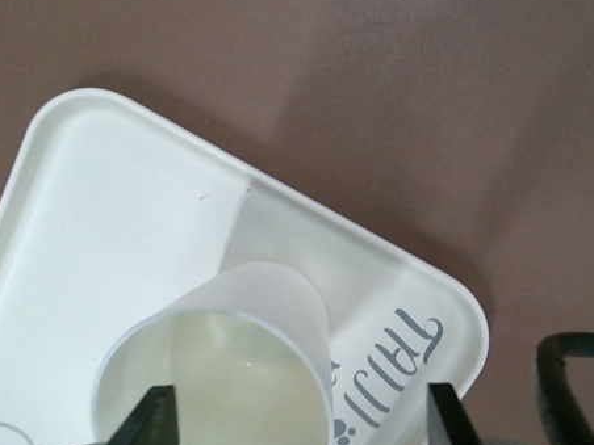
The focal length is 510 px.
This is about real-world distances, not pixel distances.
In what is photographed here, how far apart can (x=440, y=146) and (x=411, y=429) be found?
0.434 ft

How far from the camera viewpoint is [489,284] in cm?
22.1

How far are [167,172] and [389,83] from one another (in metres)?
0.104

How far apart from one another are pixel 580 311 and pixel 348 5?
0.166 meters

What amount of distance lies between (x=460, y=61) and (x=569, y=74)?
0.044 meters

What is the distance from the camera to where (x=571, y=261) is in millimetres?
213

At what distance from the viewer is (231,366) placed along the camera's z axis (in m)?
0.232

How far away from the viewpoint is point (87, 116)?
8.90 inches

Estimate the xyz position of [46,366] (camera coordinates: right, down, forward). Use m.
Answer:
(-0.123, 0.072, 0.261)

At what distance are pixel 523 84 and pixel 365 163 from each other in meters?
0.072

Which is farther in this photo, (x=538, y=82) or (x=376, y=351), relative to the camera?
(x=376, y=351)

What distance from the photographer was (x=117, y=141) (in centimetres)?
22.8

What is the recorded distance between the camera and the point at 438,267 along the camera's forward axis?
0.223m

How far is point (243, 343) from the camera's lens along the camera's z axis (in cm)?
23.6

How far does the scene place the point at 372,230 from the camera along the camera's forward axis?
0.224 metres

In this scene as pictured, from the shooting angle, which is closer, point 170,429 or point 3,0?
point 170,429

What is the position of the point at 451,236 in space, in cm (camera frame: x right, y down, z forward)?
(6.8, 0.6, 21.9)

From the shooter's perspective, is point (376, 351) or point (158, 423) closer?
point (158, 423)

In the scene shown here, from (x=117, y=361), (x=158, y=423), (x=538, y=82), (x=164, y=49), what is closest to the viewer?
(x=158, y=423)

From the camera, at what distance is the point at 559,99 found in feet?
0.654

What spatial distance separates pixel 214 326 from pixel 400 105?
0.418ft

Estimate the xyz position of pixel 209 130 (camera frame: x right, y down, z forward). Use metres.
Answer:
(-0.038, -0.040, 0.225)

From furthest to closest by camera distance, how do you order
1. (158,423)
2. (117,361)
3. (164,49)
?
1. (164,49)
2. (117,361)
3. (158,423)
